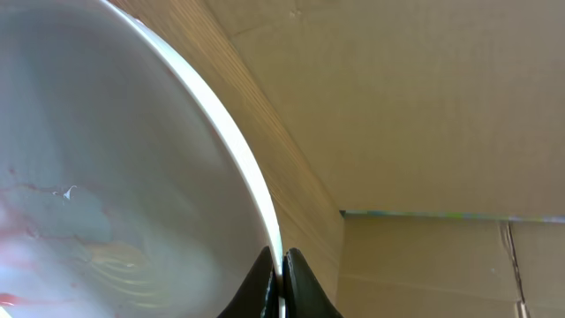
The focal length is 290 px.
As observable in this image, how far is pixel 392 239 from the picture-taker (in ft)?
2.640

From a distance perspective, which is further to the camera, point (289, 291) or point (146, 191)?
point (146, 191)

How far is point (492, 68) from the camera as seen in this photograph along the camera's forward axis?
43.1 centimetres

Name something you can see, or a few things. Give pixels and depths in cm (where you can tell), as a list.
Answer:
- white plate (116, 168)
- cardboard wall (424, 105): 51.6 cm

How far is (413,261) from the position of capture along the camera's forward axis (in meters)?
0.746

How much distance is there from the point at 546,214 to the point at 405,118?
45.7 centimetres

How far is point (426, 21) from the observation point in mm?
404

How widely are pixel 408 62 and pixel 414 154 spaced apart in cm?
23.3

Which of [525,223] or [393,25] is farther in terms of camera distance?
[525,223]

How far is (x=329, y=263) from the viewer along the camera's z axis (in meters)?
0.793

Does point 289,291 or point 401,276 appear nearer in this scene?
point 289,291

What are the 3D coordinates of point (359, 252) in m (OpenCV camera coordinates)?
(0.234, 0.276, 0.836)

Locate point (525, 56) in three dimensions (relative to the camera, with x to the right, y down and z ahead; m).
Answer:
(0.351, -0.145, 0.405)

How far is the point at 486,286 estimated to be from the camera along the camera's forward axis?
2.091 ft

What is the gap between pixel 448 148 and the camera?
585 mm

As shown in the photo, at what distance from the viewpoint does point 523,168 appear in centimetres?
57.1

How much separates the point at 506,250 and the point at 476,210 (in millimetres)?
107
